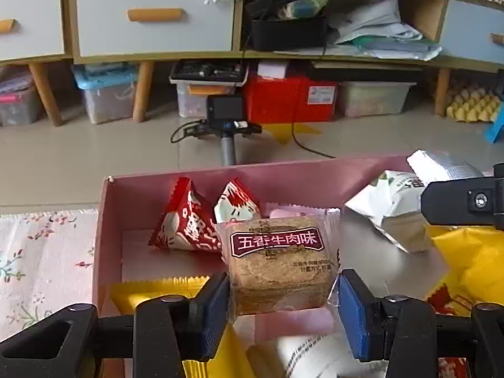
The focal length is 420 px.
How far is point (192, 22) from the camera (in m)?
0.890
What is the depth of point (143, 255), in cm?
25.1
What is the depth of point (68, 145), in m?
0.921
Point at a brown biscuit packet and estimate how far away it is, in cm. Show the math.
Location: (285, 261)
Edge pixels: (228, 270), (338, 257)
Span in pixels = sqrt((338 - 228)**2 + (270 - 257)**2) = 111 px
True span ~ 3.9 cm
Depth = focal length * true span / span in pixels = 420 * 3.9 / 111 = 14.8 cm
